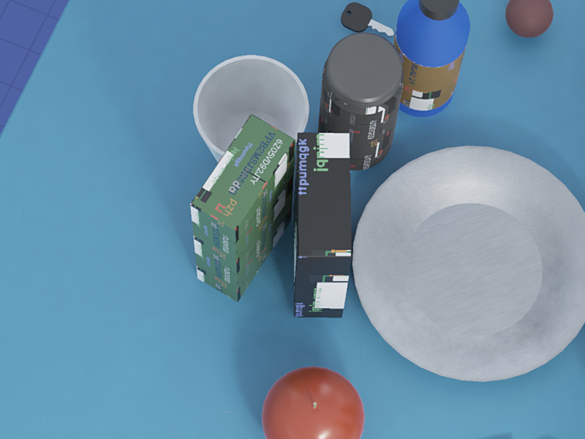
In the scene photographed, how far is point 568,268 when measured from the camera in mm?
1513

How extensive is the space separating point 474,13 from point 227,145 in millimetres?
240

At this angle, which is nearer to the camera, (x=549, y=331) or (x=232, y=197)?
(x=232, y=197)

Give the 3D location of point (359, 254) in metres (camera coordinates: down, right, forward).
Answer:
(0.028, 0.053, 1.503)

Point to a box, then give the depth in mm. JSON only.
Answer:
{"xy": [243, 207], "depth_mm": 1345}

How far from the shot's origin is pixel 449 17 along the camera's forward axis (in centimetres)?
141.9

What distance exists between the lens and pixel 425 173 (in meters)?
1.531

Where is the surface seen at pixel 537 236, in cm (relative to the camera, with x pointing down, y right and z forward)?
(1.4, 19.7, 152.9)

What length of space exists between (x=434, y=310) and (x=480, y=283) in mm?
44

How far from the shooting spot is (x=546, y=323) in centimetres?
149.9

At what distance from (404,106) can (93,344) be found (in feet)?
1.046

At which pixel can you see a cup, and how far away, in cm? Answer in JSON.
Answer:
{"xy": [246, 96], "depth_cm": 154.2}

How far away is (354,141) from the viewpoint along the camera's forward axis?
1.483 meters

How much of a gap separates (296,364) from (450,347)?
121 millimetres

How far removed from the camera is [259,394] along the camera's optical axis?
148.8cm

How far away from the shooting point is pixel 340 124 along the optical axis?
4.787 ft

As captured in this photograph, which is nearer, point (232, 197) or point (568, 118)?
point (232, 197)

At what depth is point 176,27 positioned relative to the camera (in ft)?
5.210

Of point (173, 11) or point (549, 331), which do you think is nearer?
point (549, 331)
